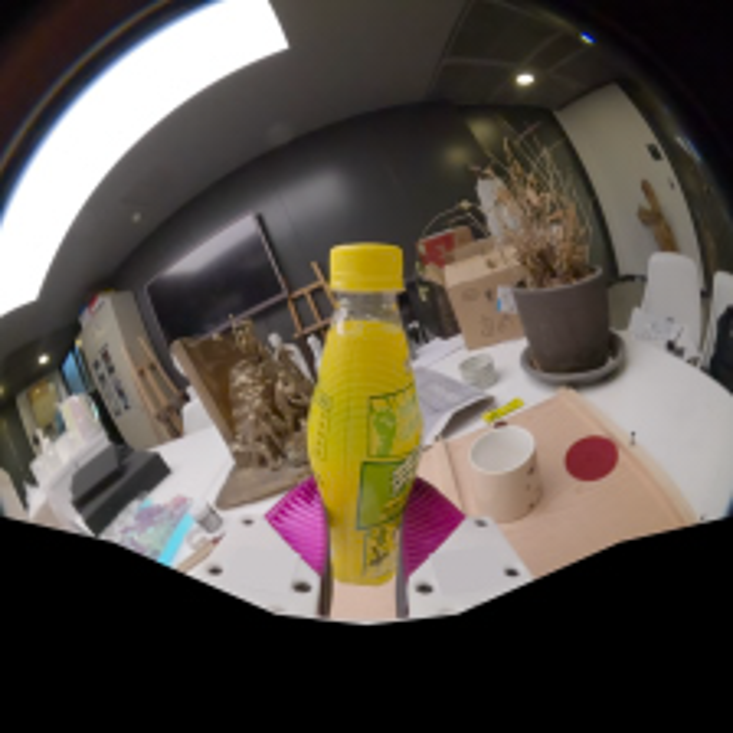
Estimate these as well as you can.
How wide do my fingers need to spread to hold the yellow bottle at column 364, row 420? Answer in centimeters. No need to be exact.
Something like 4 cm.
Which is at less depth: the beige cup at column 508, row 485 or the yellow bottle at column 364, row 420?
The yellow bottle is nearer the lens.
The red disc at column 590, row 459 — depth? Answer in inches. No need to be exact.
Roughly 12 in from the viewpoint.
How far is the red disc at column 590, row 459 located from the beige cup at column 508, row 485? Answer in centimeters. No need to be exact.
approx 16 cm
